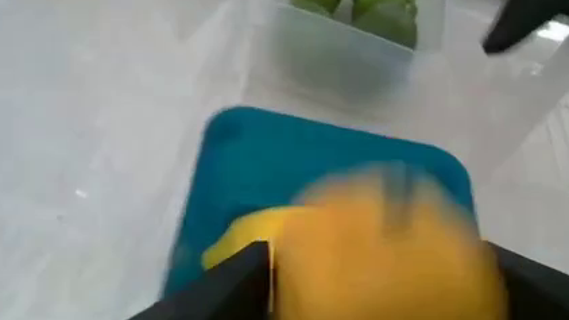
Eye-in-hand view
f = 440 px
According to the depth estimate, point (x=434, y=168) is 21.8 cm from the camera.
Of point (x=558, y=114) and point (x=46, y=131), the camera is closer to point (x=46, y=131).
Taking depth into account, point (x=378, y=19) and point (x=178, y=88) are 15.7 cm apart.
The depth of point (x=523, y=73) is 40.2 cm.
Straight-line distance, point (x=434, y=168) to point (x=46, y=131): 21.6 cm.
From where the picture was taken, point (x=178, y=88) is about 30.2 cm away.
